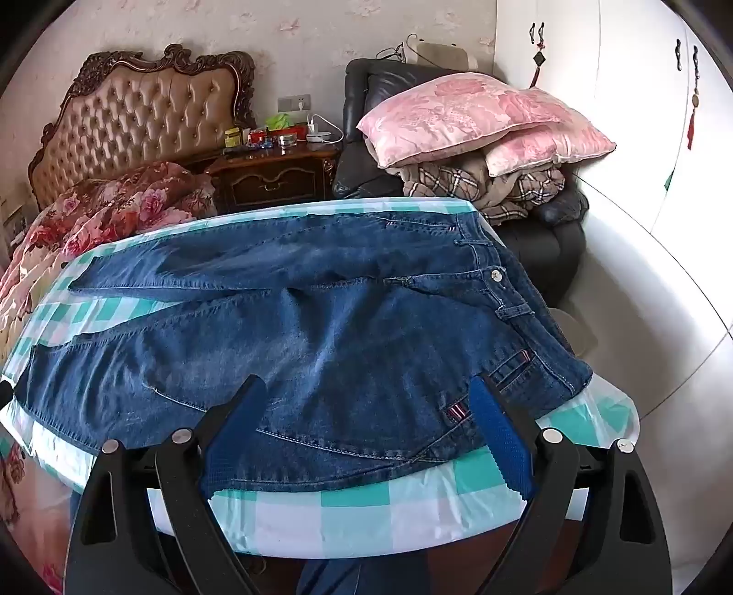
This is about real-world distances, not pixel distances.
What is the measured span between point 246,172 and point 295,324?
999 millimetres

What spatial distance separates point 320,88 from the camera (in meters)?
1.139

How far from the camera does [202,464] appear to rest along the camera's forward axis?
5.9cm

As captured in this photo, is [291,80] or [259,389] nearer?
[259,389]

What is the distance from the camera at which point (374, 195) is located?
71.6cm

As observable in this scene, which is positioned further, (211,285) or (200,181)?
(200,181)

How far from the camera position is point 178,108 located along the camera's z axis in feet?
3.184

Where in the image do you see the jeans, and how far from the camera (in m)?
(321, 330), 0.306 m

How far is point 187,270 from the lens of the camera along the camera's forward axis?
0.372 metres

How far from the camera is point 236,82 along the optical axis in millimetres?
974

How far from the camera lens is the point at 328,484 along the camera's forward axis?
0.193 m

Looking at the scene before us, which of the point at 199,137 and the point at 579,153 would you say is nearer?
the point at 579,153

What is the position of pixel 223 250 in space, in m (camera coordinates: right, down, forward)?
(-0.254, -0.093, 0.442)

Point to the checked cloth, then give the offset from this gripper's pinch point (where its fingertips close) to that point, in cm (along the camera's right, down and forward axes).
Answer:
(367, 504), offset (-0.3, 12.2, 5.5)

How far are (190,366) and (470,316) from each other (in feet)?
1.050

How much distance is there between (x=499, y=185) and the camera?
0.746m

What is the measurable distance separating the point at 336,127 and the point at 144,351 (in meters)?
1.284

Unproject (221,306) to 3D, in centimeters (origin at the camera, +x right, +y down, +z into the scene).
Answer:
(-19.2, 0.4, 33.3)

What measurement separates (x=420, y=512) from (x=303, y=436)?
11.7cm
